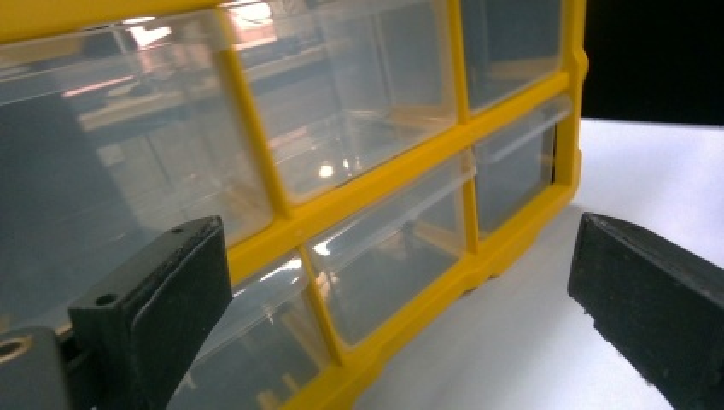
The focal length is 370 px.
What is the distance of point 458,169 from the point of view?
21.6 centimetres

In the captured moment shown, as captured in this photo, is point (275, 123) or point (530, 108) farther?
point (530, 108)

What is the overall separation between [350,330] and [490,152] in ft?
0.45

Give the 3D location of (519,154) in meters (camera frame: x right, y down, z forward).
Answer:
(0.115, -0.037, 0.270)

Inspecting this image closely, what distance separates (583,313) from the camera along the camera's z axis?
0.750ft

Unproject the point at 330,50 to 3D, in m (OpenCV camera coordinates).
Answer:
(-0.014, -0.067, 0.160)

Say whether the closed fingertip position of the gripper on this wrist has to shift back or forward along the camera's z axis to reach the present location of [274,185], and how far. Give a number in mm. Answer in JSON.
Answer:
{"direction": "forward", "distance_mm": 40}

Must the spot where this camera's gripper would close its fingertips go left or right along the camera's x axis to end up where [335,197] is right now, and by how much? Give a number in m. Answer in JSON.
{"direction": "left", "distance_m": 0.022}

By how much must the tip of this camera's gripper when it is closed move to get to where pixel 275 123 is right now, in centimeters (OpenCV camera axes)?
(-4.5, -4.1, 4.0)

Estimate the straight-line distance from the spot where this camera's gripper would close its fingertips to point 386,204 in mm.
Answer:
76

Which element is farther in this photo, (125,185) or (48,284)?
(125,185)

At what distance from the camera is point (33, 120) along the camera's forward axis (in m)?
0.10

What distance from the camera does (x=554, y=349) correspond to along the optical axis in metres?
0.21

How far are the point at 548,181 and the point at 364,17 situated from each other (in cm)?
22.4

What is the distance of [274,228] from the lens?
0.16m

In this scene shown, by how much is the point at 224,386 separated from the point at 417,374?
107 millimetres

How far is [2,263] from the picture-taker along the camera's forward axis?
98 mm

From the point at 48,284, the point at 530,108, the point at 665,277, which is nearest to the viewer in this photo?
the point at 665,277

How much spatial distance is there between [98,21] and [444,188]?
0.543 ft

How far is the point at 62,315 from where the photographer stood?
0.11 meters

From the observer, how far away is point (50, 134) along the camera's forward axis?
0.11m

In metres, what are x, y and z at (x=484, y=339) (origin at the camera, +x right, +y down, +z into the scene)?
(0.075, 0.082, 0.227)

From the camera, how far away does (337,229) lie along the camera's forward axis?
17.5 centimetres

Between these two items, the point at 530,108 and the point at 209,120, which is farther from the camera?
the point at 530,108

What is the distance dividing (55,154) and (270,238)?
76 mm

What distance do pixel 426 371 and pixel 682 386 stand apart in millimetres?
162

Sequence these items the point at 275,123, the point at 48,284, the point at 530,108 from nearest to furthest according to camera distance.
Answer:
the point at 48,284 < the point at 275,123 < the point at 530,108
